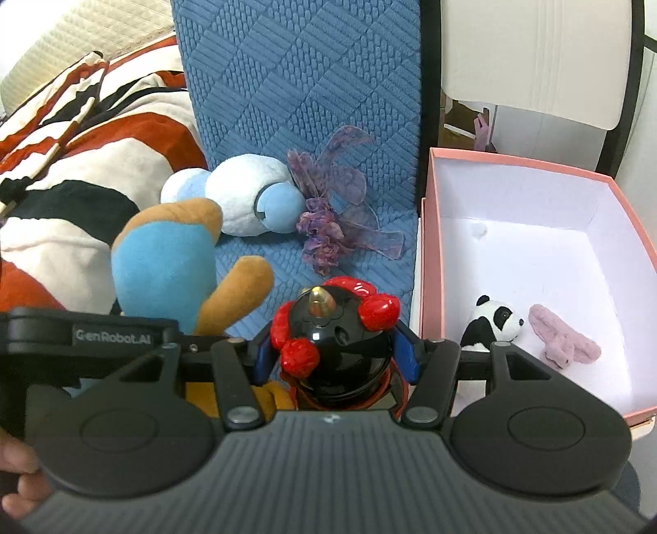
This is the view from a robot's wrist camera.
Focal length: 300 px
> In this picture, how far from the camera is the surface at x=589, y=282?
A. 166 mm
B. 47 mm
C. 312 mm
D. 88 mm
C
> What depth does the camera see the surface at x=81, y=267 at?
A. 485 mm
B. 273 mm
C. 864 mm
B
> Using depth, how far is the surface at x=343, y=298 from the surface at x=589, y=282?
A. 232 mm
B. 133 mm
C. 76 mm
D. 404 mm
D
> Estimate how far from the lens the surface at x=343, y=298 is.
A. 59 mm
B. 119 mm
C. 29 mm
B
